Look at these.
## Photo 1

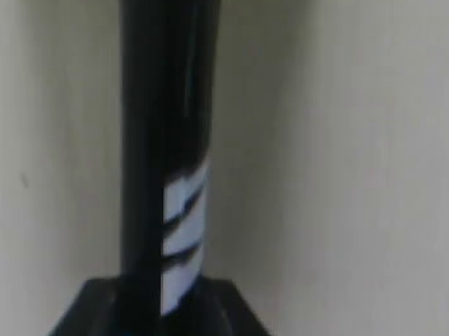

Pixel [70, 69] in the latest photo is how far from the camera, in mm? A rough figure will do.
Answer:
That's 129 mm.
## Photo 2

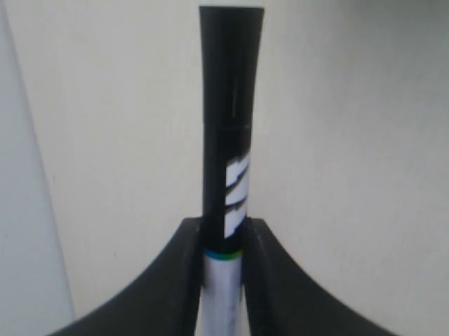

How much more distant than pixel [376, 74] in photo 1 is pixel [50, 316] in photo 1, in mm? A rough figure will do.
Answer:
That's about 21 mm.
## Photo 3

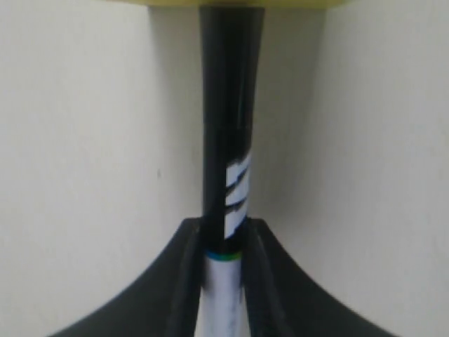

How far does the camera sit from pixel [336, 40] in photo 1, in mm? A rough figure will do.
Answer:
About 126 mm.
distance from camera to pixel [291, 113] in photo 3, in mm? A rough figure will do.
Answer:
127 mm from the camera.
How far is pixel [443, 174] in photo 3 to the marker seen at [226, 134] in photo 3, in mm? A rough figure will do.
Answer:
Approximately 88 mm.
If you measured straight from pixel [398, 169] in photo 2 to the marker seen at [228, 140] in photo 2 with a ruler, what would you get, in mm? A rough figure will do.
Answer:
I'd say 92 mm.
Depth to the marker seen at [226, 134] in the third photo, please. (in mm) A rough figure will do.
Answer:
Its depth is about 89 mm.
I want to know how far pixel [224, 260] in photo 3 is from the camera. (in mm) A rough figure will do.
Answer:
The depth is 103 mm.
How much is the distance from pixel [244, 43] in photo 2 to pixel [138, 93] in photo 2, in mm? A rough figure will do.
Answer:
Roughly 144 mm.
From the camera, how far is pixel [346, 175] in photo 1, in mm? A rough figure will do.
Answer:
That's 136 mm.
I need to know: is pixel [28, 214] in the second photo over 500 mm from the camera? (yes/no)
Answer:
no
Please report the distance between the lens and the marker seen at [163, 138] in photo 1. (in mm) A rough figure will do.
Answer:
I'd estimate 89 mm.
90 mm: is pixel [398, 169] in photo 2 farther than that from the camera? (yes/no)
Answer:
yes
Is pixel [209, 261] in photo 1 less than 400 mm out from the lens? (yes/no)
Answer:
yes
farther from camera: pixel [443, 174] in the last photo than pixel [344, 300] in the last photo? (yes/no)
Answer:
no
